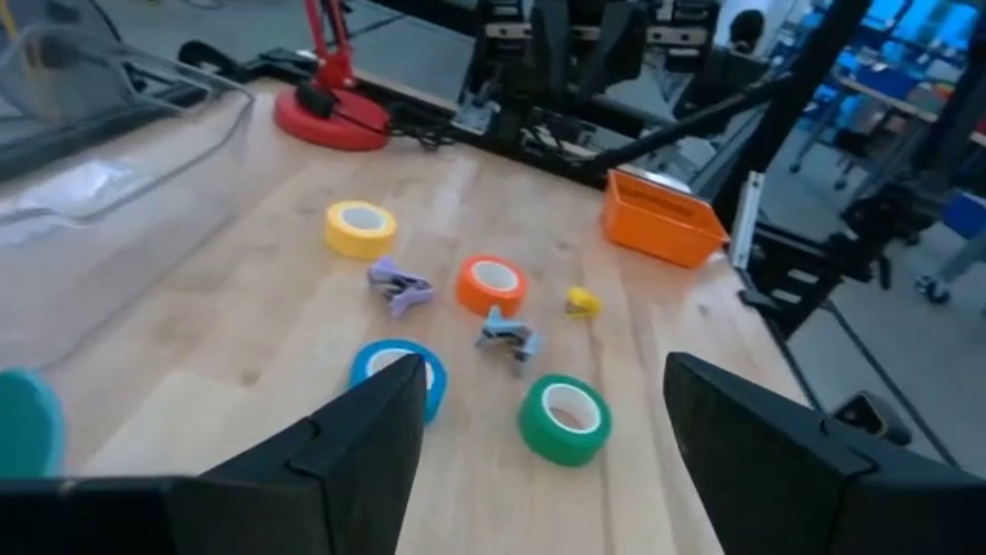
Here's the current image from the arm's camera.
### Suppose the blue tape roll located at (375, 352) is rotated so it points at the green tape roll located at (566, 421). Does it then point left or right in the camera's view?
right

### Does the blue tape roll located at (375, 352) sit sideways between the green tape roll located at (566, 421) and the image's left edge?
yes

